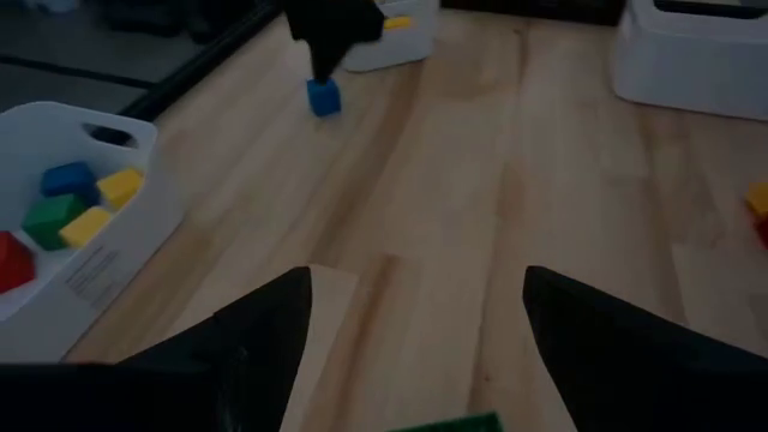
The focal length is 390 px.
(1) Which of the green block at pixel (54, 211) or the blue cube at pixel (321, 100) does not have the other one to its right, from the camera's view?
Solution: The blue cube
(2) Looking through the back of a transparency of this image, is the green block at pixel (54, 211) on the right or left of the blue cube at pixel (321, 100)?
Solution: Right
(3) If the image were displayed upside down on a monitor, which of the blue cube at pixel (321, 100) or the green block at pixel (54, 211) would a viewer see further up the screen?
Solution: The green block
